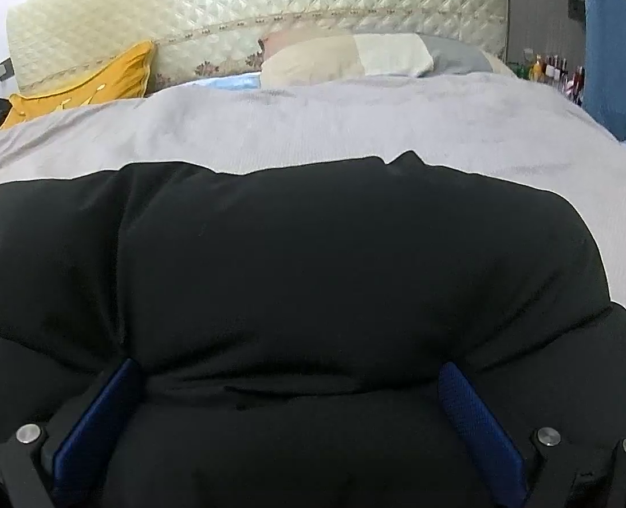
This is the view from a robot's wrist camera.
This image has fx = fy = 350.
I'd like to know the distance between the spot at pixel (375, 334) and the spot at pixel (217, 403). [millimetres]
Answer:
51
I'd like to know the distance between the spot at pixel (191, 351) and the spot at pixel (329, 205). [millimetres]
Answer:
61
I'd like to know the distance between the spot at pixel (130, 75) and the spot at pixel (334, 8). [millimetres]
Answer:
610
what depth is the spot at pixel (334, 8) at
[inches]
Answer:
33.1
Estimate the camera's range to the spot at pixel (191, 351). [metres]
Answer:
0.098
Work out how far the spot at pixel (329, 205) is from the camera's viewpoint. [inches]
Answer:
4.3
